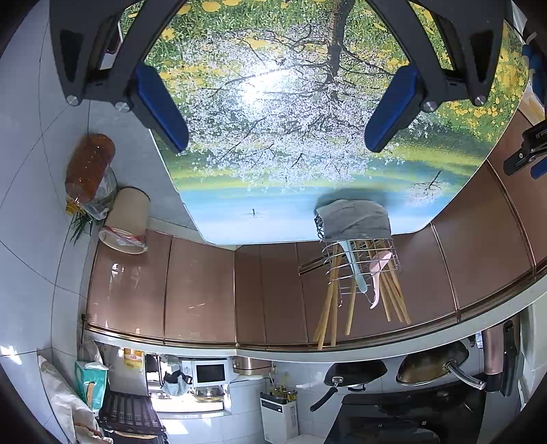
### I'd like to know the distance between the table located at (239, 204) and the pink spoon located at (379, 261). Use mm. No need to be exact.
about 250 millimeters

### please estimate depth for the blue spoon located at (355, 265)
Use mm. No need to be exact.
about 326 millimeters

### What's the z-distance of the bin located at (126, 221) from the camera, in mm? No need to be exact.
about 795 millimeters

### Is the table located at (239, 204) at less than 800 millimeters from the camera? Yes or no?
yes

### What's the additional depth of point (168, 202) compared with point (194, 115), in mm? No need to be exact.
about 839 millimeters

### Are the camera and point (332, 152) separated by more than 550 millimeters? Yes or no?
no

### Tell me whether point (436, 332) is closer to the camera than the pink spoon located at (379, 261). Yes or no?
no

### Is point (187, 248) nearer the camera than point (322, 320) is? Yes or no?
no

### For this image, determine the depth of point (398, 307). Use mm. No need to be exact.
about 320 millimeters

